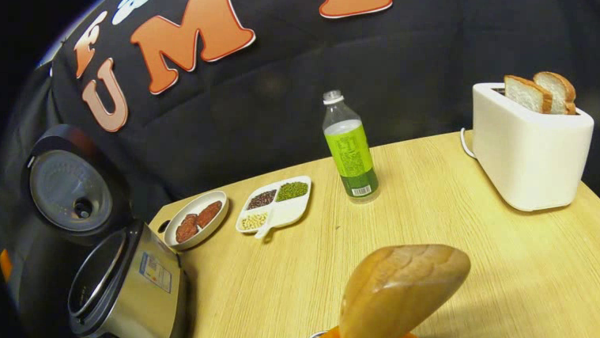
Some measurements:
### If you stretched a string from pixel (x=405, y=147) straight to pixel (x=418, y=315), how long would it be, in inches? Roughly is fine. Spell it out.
Twenty inches

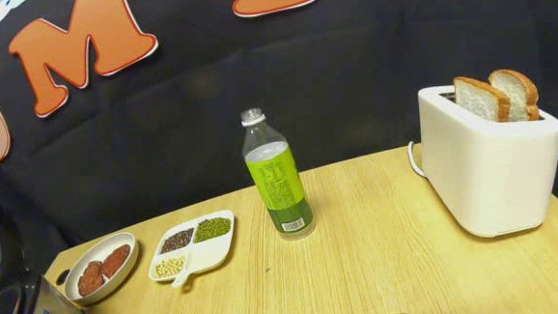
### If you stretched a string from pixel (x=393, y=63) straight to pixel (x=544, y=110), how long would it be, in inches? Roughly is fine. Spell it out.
Fifteen inches

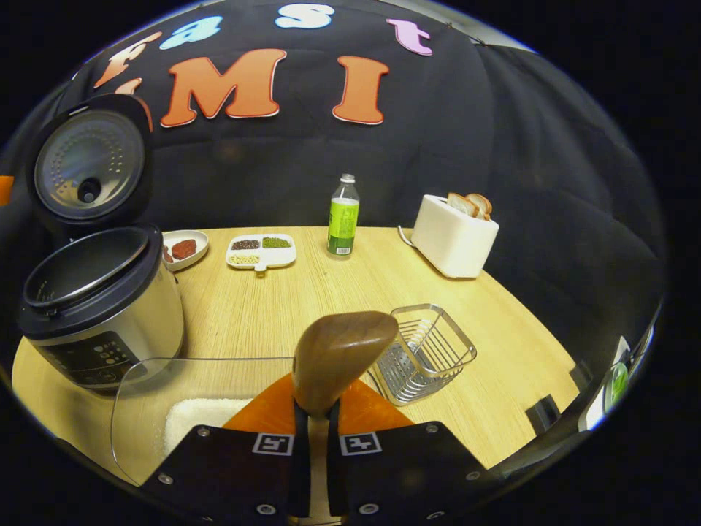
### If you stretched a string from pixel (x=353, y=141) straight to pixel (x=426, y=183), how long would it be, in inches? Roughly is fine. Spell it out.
Twelve inches

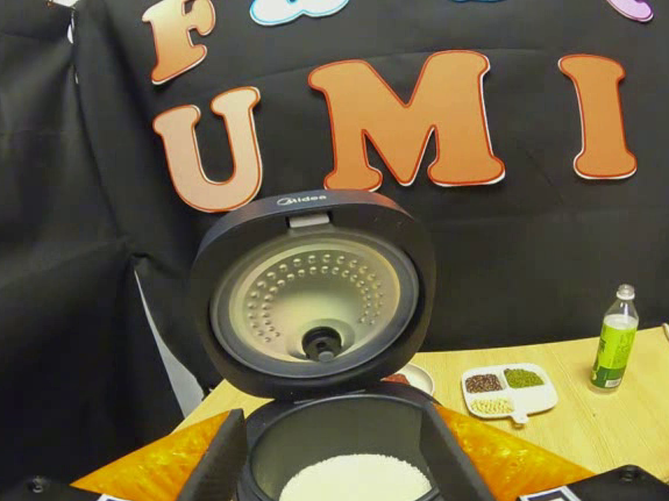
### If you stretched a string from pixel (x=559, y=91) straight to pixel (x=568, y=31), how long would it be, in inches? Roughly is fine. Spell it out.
Seven inches

